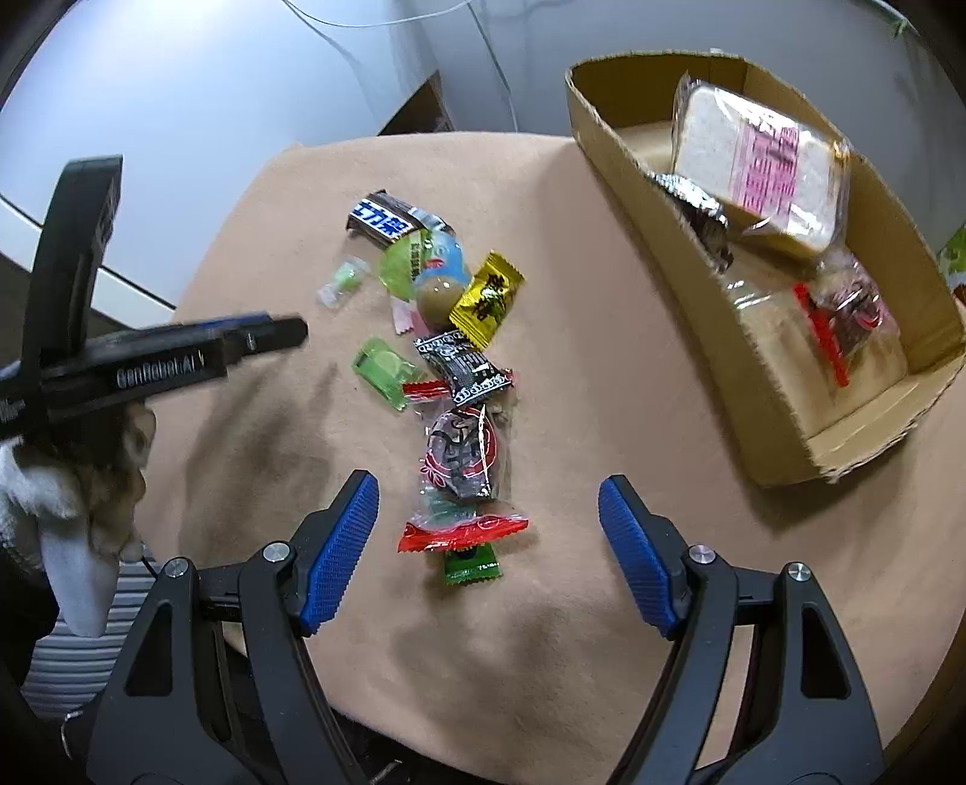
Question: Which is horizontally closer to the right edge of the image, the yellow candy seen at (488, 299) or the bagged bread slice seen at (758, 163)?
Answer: the bagged bread slice

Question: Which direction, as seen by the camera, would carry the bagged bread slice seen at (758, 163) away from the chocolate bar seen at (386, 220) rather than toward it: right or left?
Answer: right

